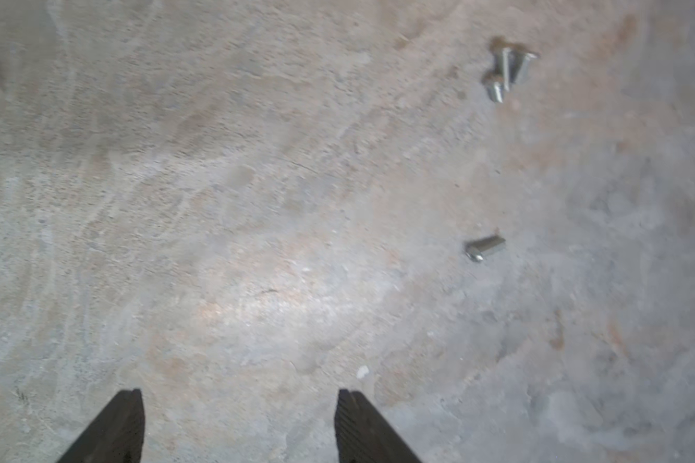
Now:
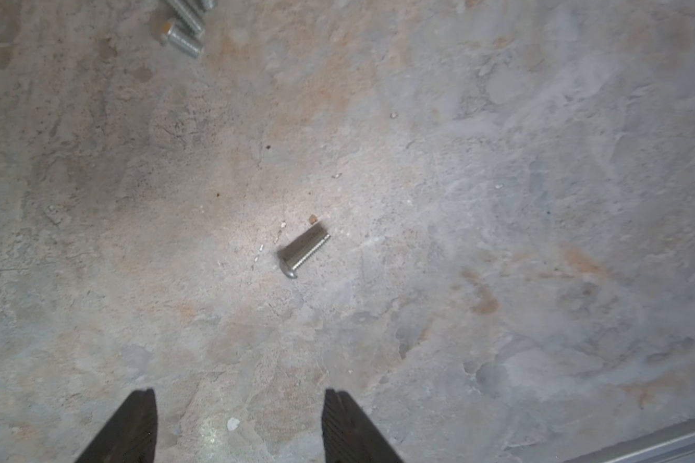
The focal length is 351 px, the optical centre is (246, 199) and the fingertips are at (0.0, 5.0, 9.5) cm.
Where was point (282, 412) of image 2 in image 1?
[401, 376]
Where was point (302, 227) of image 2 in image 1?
[489, 232]
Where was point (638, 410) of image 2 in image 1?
out of view
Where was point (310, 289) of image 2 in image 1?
[470, 279]
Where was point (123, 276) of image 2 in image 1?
[370, 210]
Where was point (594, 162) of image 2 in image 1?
[639, 269]
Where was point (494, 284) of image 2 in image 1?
[567, 327]
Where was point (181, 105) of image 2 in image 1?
[469, 123]
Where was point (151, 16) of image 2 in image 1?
[483, 70]
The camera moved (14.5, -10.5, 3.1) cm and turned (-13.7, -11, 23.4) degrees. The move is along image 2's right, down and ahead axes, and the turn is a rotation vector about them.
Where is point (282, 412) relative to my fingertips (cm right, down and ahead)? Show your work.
In image 1: (401, 376)
Lens distortion: small
With the camera's turn undone = (401, 376) rotated by (13.7, 11, -23.4) degrees = (521, 206)
Disparity in x = 521 − 282 = 239 px
Pixels from centre = 521 − 246 = 275 px
Depth = (focal length × move right − pixels from centre × move ahead) / disparity = (351 × 14.5 − 275 × 3.1) / 239 = (5089.5 − 852.5) / 239 = 4237 / 239 = 17.7 cm
Right of the camera ≈ 1.9 cm
Down from the camera ≈ 10.1 cm
From the fingertips = (right, down, depth) − fingertips = (1.9, 10.1, 17.7) − (0.0, 5.0, 9.5) = (1.9, 5.1, 8.2) cm
Between the fingers? no
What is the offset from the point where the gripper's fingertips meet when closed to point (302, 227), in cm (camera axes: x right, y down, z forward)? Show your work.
In image 1: (489, 232)
Lens distortion: small
With the camera's turn undone = (489, 232) rotated by (13.7, 11, -23.4) degrees = (591, 9)
Disparity in x = 591 − 302 = 289 px
Pixels from centre = 591 − 246 = 345 px
Depth = (focal length × move right − pixels from centre × move ahead) / disparity = (351 × 14.5 − 345 × 3.1) / 289 = (5089.5 − 1069.5) / 289 = 4020 / 289 = 13.9 cm
Right of the camera = (x − centre x) × depth / focal length = (302 − 246) × 13.9 / 351 = 2.2 cm
Down from the camera = (y − centre y) × depth / focal length = (227 − 199) × 13.9 / 351 = 1.1 cm
From the fingertips = (right, down, depth) − fingertips = (2.2, 1.1, 13.9) − (0.0, 5.0, 9.5) = (2.2, -3.9, 4.4) cm
Between the fingers? no
